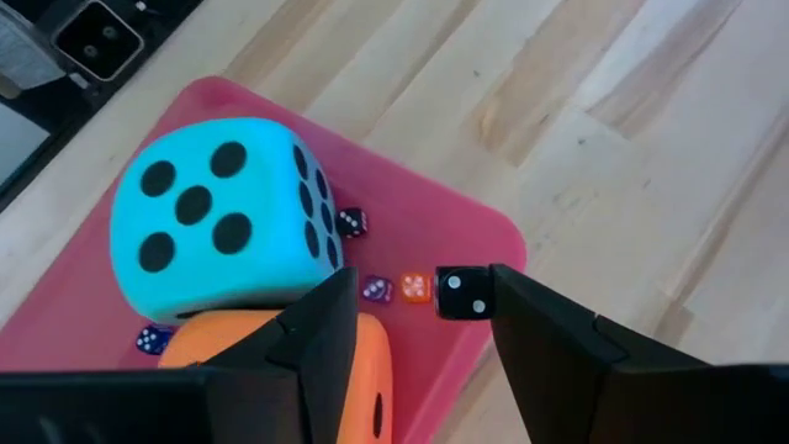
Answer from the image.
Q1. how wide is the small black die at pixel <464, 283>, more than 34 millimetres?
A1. No.

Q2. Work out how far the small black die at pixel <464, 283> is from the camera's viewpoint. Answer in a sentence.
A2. In this image, the depth of the small black die at pixel <464, 283> is roughly 100 millimetres.

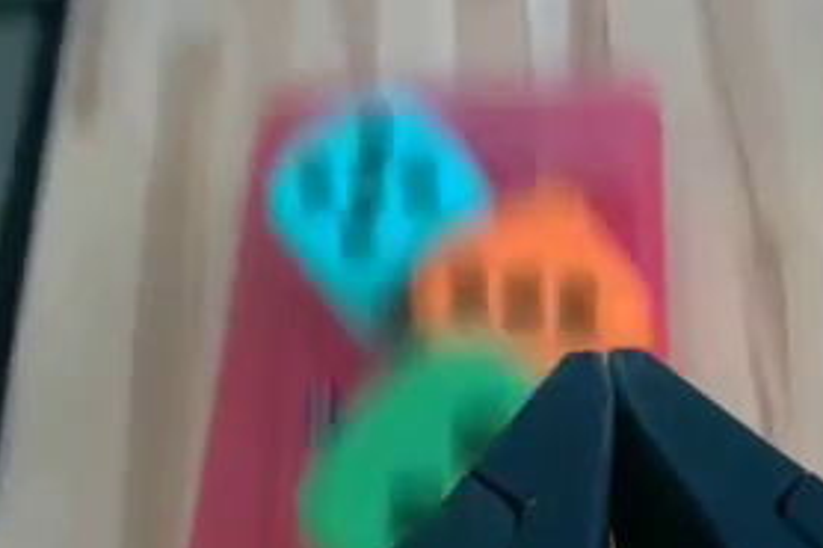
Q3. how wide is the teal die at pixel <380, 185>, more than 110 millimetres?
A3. No.

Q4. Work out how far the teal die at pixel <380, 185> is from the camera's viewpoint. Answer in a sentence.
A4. In this image, the depth of the teal die at pixel <380, 185> is roughly 410 millimetres.

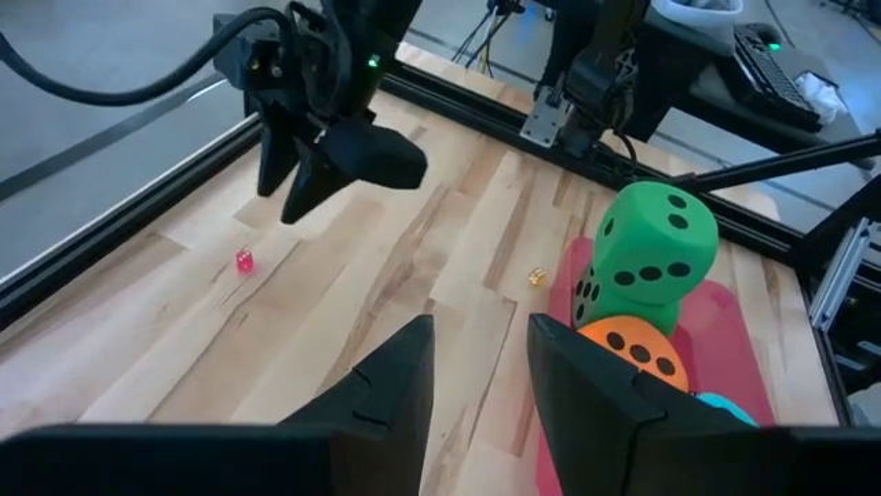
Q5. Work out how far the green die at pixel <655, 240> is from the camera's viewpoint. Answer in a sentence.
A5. In this image, the depth of the green die at pixel <655, 240> is roughly 341 millimetres.

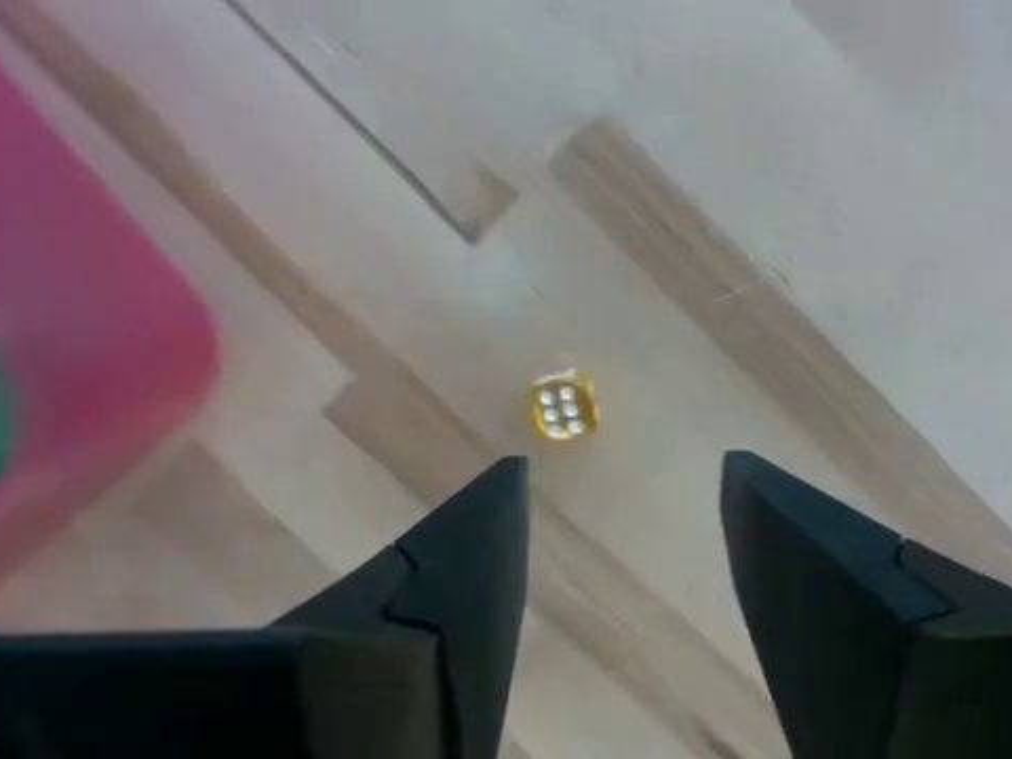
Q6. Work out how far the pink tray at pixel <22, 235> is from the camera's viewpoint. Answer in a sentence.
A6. In this image, the depth of the pink tray at pixel <22, 235> is roughly 174 millimetres.

